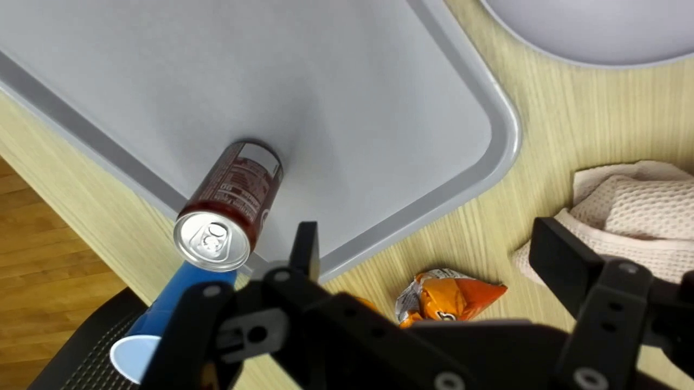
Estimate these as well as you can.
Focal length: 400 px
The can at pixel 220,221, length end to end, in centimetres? approximately 11.1 centimetres
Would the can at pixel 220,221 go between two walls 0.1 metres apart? yes
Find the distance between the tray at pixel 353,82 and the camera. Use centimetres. approximately 30.8 centimetres
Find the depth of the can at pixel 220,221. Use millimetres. approximately 261 millimetres
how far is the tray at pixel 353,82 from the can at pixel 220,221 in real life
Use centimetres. approximately 14.5 centimetres
